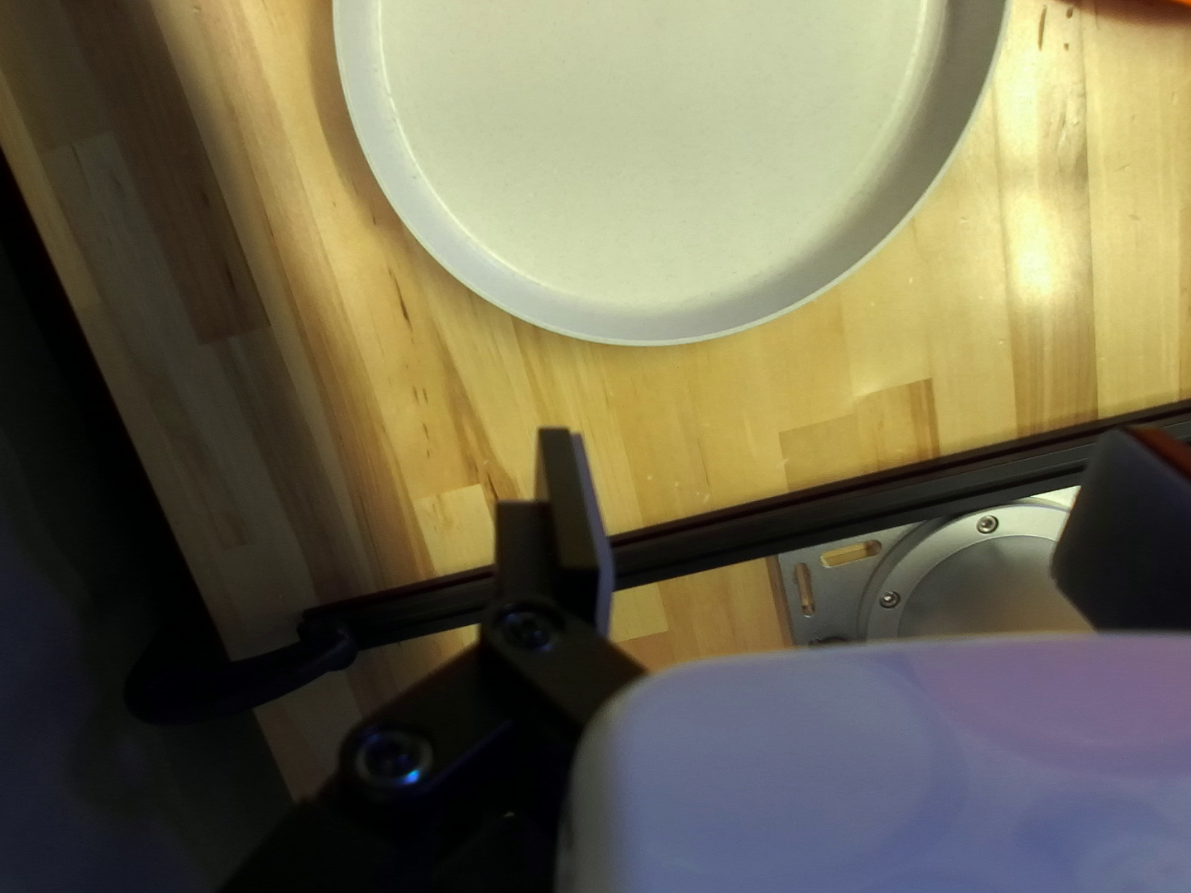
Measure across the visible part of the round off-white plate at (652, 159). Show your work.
Real size: about 22.4 cm
Opposite edges: (374, 172), (940, 172)
Apparent size = 940 - 374 = 566 px
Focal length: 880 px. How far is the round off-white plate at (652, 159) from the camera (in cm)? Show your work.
Distance = focal length * real size / apparent size = 880 * 22.4 / 566 = 34.8 cm
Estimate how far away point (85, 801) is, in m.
0.449
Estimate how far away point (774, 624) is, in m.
0.444
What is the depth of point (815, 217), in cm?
36.6
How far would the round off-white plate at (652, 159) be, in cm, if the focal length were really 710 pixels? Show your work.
Distance = focal length * real size / apparent size = 710 * 22.4 / 566 = 28.1 cm
